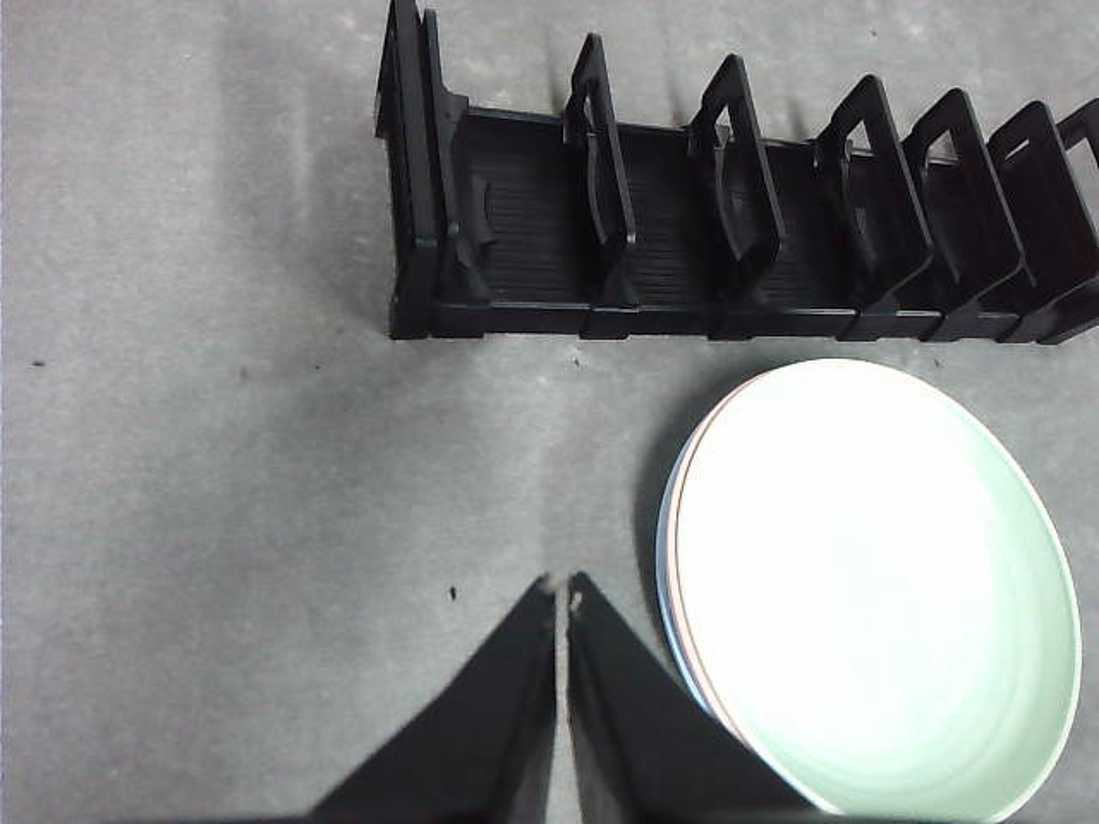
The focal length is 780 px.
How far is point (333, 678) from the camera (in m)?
0.29
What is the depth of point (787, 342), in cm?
41.1
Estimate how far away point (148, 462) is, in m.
0.30
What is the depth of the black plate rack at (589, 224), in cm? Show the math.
True size ≈ 13.1 cm
Opposite edges: (736, 338), (738, 56)
Size in the image = √((738 − 736)² + (338 − 56)²) = 282 px
Depth = focal length × true size ÷ size in the image = 780 × 13.1 ÷ 282 = 36.2 cm
